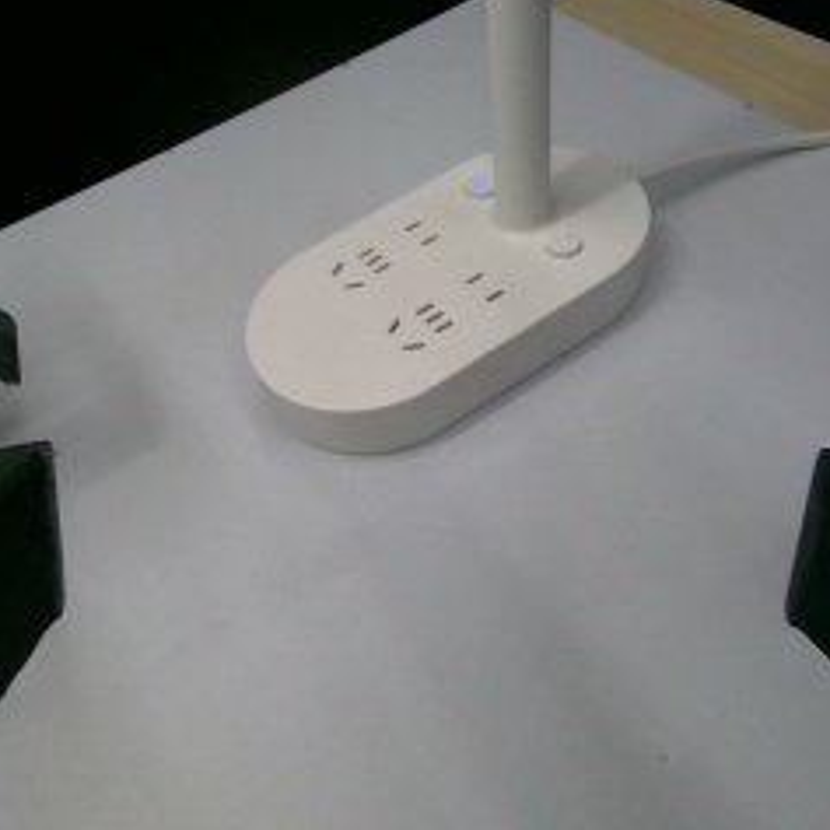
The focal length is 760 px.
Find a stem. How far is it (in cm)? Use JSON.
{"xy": [516, 96], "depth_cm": 26.6}
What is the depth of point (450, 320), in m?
0.29
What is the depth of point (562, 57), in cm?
43.8
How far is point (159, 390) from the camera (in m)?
0.35
